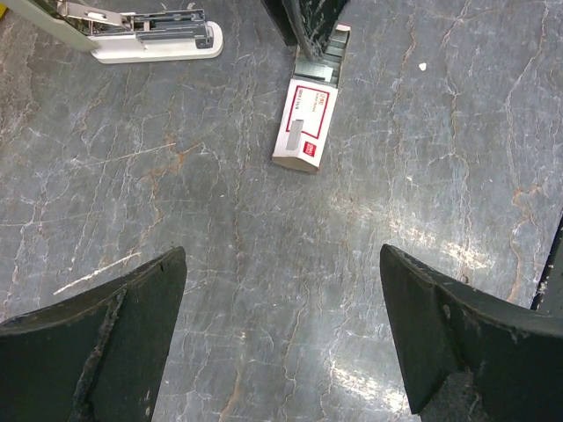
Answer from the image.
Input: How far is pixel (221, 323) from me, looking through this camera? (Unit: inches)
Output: 10.1 inches
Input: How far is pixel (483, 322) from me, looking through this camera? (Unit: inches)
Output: 2.8 inches
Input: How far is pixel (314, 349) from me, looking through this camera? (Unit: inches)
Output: 10.0 inches
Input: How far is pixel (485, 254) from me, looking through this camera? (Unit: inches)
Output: 10.6 inches
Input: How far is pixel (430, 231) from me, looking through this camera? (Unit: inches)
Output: 10.6 inches
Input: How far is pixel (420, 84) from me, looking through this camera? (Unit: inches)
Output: 11.3 inches
